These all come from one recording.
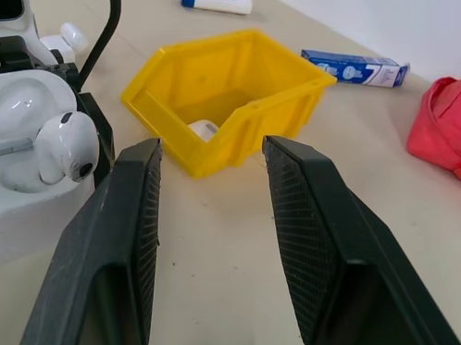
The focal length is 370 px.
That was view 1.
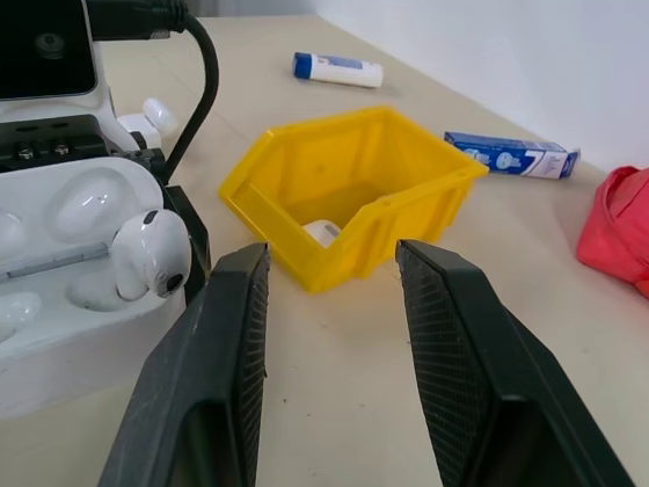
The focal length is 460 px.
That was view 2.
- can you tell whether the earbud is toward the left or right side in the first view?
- Left
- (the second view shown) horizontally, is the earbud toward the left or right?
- Left
